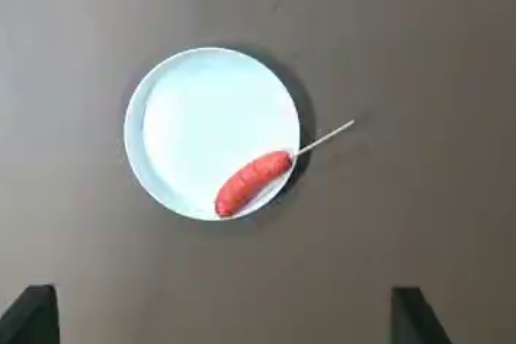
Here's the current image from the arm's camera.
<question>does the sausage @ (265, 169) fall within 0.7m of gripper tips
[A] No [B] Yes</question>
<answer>B</answer>
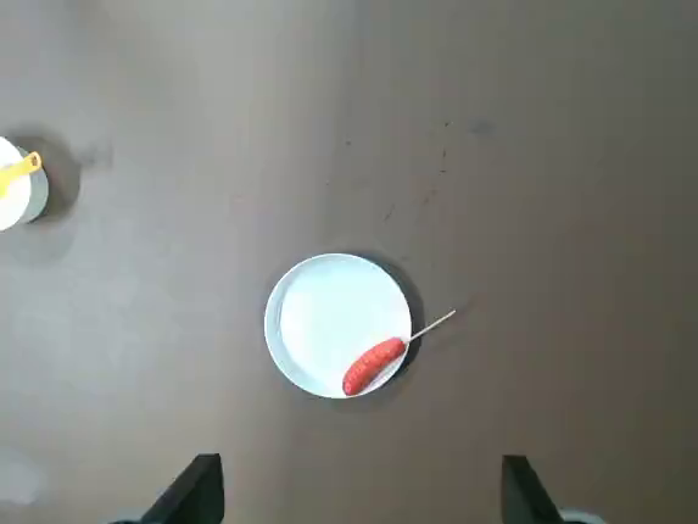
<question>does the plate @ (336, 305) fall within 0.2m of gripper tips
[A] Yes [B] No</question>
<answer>B</answer>
